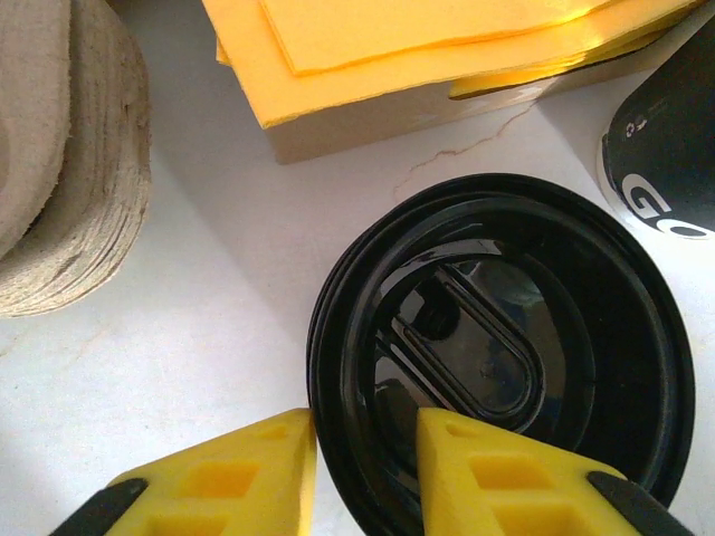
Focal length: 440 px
Question: How far back from the lens is the cardboard carrier at (56, 169)? [centimeters] Roughly is fine.
Answer: 9 cm

Question: Is it more than 20 cm from the camera to pixel (494, 280)? Yes or no?
Answer: no

Question: Which is closer to where the photo was taken from, the top lid at (503, 357) or pixel (199, 214)?
Answer: the top lid at (503, 357)

Question: How far away from the viewer does pixel (302, 135) sit? [centimeters] Roughly is fine.
Answer: 15 cm

Question: Compare the depth of pixel (427, 476) and pixel (528, 423); which is closer to the camera?
Answer: pixel (427, 476)

